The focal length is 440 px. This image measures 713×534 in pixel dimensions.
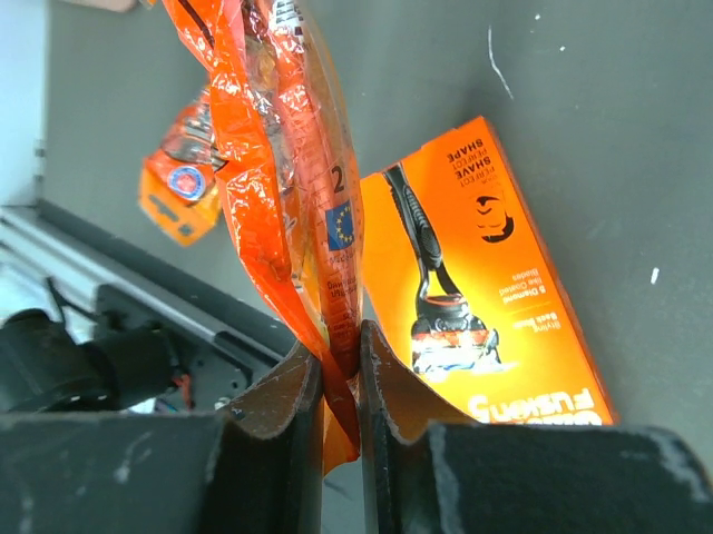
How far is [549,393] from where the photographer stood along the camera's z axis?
0.222 metres

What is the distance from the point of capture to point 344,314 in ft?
0.374

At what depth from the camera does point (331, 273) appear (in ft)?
0.358

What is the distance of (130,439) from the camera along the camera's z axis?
0.106ft

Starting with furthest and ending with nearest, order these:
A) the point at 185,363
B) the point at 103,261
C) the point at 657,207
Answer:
the point at 103,261 > the point at 185,363 > the point at 657,207

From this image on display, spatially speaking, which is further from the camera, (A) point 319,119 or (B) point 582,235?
(B) point 582,235

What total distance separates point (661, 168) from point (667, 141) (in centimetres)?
1.2

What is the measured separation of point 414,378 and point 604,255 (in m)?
0.174

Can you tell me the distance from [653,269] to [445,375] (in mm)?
119

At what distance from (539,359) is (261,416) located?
7.34 inches

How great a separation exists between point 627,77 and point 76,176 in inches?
18.25

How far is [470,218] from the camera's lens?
9.02 inches

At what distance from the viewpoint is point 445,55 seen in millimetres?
245

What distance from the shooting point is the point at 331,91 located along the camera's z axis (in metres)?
0.106

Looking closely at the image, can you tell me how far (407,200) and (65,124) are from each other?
1.240ft

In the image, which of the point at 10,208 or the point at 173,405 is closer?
the point at 173,405

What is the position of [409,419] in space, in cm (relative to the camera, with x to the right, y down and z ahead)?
(0.9, 2.4, 7.1)

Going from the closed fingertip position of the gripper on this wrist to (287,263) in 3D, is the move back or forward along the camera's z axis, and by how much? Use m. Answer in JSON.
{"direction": "back", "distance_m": 0.049}

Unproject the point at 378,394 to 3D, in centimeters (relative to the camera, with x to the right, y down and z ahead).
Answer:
(0.4, 2.4, 8.6)

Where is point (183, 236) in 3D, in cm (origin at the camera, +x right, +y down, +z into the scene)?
(-13.1, -2.6, 32.8)

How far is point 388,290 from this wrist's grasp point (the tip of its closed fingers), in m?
0.111

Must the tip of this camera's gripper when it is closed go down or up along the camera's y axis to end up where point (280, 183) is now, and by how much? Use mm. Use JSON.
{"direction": "up", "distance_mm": 40}

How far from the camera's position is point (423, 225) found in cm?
24.2

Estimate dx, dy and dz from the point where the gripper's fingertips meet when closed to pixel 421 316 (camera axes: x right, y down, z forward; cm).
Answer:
(4.1, 0.6, 10.1)

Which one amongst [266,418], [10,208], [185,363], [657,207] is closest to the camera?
[266,418]

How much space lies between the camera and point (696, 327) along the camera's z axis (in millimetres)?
207

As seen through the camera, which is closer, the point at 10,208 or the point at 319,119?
the point at 319,119
